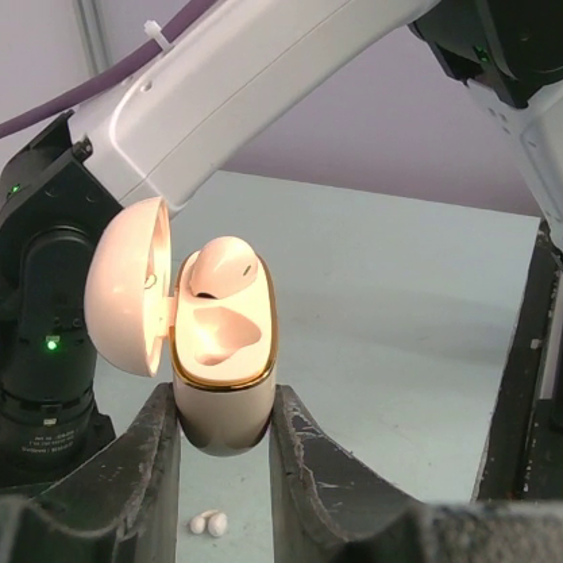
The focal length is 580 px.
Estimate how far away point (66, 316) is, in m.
0.281
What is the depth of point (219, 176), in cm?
89.9
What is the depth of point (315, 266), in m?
0.690
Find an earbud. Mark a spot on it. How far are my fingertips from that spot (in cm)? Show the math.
Where the fingertips would meet: pixel (230, 395), depth: about 14.9 cm
Earbud: pixel (226, 266), depth: about 13.0 cm
Forward = object depth - fingertip depth = 13.0 - 14.9 = -1.9 cm
Right of the fingertips: about -0.1 cm
Down from the fingertips: about -3.1 cm
Straight-line distance = sqrt(forward^2 + right^2 + down^2) = sqrt((-1.9)^2 + (-0.1)^2 + (-3.1)^2) = 3.6 cm
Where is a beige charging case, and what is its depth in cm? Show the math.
Pixel: (218, 331)
Opposite edges: (104, 233), (274, 397)
Size in the image = sqrt((274 - 104)^2 + (397 - 233)^2) = 236 px
True size: about 4.8 cm
Distance = focal length * true size / size in the image = 580 * 4.8 / 236 = 11.8 cm
